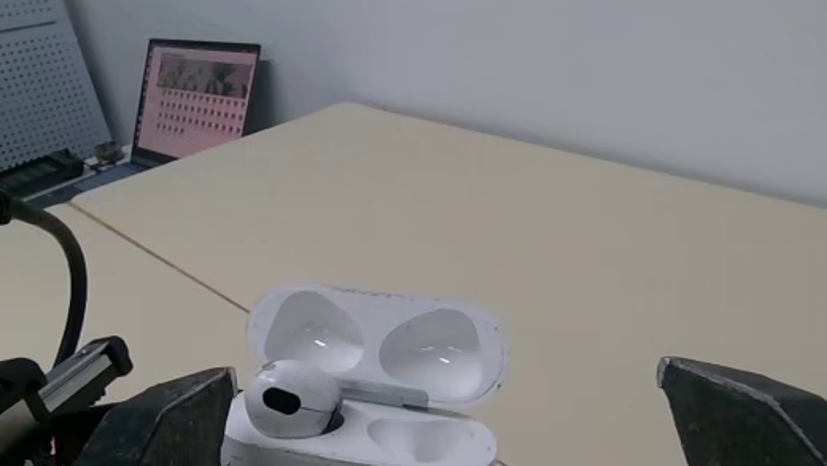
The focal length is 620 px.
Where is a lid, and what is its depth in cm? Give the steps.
Location: (439, 347)
Endpoints: (248, 324), (508, 361)
Apparent span = √((508 − 248)² + (361 − 324)²) = 263 px
Actual span ≈ 5.4 cm
Distance = focal length × actual span ÷ apparent span = 620 × 5.4 ÷ 263 = 12.7 cm
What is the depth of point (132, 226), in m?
0.588
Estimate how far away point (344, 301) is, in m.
0.128
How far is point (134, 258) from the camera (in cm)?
53.2
